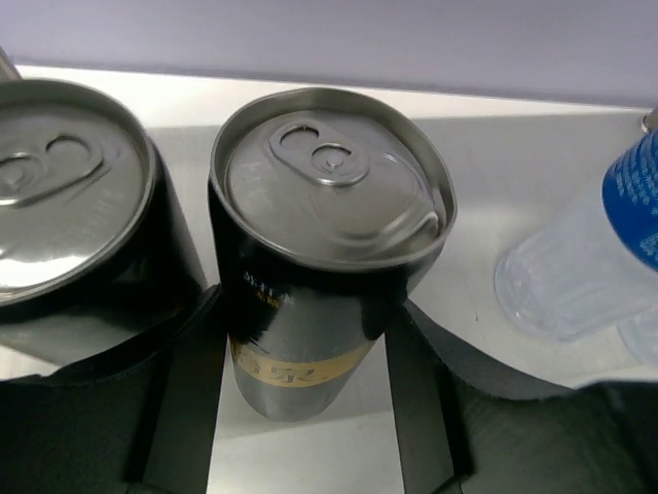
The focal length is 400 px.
how about the dark silver-topped can located at (329,237), is it farther than 10 cm from the camera
True or false?
false
how about the spot at (505,356), is it farther than 42 cm from the camera
True or false?
false
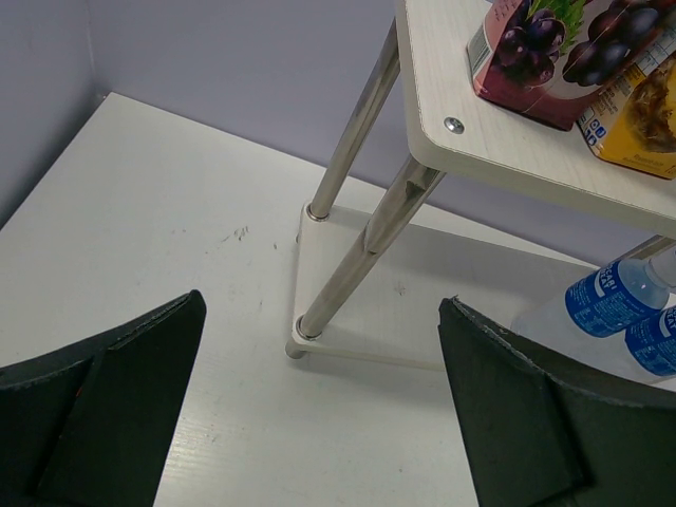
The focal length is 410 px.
how about the shelf located at (507,137), is it farther than 10 cm from the camera
True or false?
true
how about the spot at (515,196), is it farther than 110 cm from the camera
True or false?
false
